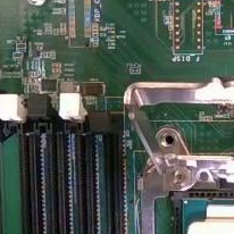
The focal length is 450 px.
Prompt: Give me the range from the camera to pixel <165, 144>. Report lengths in millimetres. Just the number.
Response: 162

Prompt: I'd like to know the distance between pixel <33, 159> and pixel <175, 44>. Report lengths in millimetres. Just the number.
Response: 66

Prompt: Pixel <124, 65> — depth, in millimetres? Just the number.
Response: 165

Prompt: Can you tell how far pixel <175, 44> is from the camera, in millimetres? Just the number.
Response: 161

Prompt: How far away does pixel <194, 105> sit from the point where this was shot, in millimetres? Just the number.
Response: 159

Prompt: how far away is pixel <165, 60> from the camera in this shot
Report lengths in millimetres. Just the number.
Response: 162

Prompt: From this vantage point, how far off is pixel <33, 159>, in millimetres? Just the number.
Response: 170

Prompt: Tell me the distance from the camera to pixel <40, 33>. Report lengths in millimetres. Just the number.
Response: 173

